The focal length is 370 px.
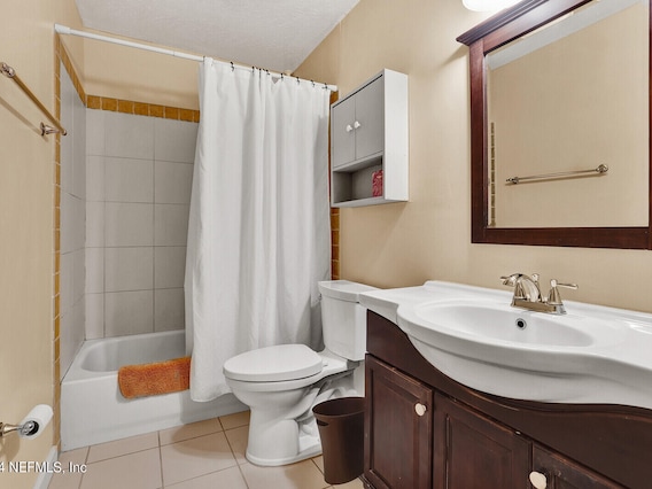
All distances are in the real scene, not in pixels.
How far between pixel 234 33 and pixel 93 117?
3.55 feet

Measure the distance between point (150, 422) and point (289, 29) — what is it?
2458mm

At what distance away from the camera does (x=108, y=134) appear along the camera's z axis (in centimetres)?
251

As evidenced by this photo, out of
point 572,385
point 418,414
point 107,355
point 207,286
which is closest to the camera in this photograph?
point 572,385

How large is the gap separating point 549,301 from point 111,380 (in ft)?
6.59

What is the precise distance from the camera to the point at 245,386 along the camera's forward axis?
1.63 meters

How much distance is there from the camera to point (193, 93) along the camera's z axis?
280 cm

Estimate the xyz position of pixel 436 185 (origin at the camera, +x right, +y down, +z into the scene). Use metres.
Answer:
(0.47, -0.25, 1.56)

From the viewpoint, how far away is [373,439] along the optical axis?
1.28m

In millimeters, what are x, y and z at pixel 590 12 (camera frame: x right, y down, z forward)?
(750, -658, 1039)

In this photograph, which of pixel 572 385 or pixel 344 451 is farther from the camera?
pixel 344 451

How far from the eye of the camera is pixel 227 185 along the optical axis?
6.78 feet

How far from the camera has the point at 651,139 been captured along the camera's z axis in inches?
36.1

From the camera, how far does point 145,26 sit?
2379mm

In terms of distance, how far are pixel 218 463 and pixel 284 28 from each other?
248 cm

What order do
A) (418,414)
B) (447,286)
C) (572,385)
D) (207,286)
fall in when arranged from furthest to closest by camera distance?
(207,286)
(447,286)
(418,414)
(572,385)

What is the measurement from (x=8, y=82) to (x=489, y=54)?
5.19 ft

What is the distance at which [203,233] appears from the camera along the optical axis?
1.98 metres

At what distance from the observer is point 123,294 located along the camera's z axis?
8.36 ft

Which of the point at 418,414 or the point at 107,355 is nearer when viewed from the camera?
the point at 418,414

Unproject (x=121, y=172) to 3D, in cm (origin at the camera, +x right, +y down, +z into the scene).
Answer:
(-139, -49, 254)

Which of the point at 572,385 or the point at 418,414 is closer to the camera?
the point at 572,385

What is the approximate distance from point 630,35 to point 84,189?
2.77 meters
